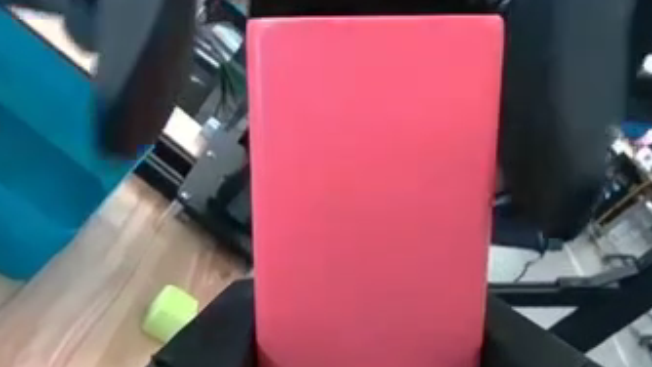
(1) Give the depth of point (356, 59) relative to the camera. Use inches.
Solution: 3.0 in
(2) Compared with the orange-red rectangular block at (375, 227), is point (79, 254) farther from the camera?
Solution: yes
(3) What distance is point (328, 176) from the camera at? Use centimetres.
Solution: 8.0 cm
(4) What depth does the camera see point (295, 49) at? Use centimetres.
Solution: 7.7 cm
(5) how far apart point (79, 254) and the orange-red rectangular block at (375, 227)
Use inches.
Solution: 18.3 in
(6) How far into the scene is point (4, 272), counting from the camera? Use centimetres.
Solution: 42.8 cm
